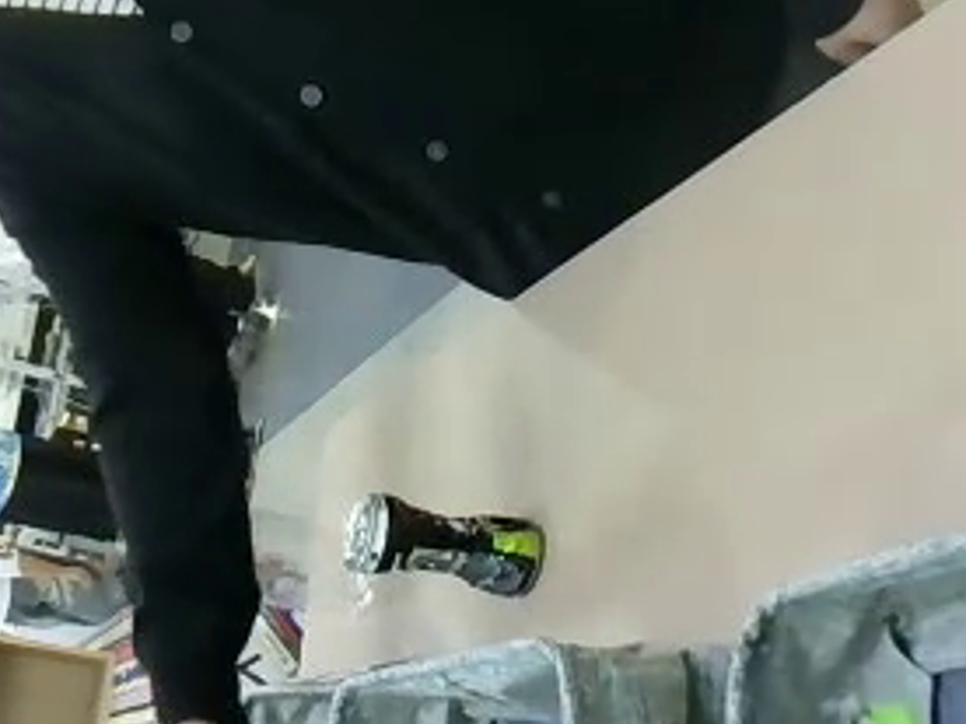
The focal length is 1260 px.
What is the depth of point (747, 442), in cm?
67.9
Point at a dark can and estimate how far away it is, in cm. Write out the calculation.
Position in the image: (491, 550)
Endpoints: (346, 530), (540, 559)
Apparent size = √((540 − 346)² + (559 − 530)²) = 196 px
True size ≈ 13.3 cm
Distance from the camera = focal length × true size / apparent size = 1260 × 13.3 / 196 = 85.5 cm
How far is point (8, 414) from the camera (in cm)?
420.9
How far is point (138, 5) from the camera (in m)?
0.787
